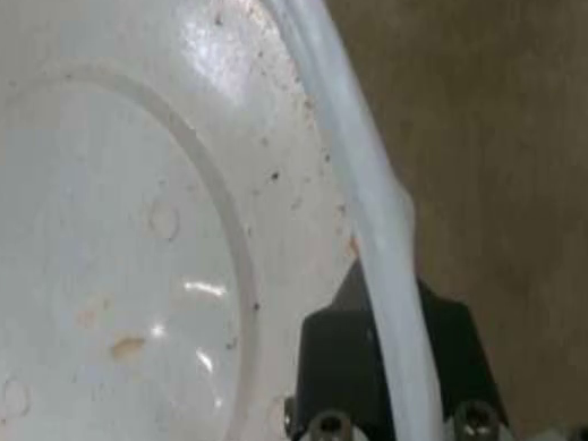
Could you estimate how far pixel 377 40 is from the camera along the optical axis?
2.326ft

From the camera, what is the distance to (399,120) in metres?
0.72

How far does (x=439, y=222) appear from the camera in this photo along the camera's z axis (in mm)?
721

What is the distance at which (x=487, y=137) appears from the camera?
0.68m

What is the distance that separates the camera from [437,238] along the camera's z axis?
2.378 feet

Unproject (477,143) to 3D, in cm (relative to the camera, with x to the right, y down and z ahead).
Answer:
(23.2, -7.3, 68.9)

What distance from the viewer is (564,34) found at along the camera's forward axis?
0.64 metres

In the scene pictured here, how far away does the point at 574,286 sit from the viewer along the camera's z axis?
67.5 centimetres

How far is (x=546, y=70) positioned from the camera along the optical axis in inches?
25.52

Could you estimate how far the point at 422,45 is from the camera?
692mm

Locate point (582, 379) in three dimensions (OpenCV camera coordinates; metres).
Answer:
(0.375, 0.154, 0.689)
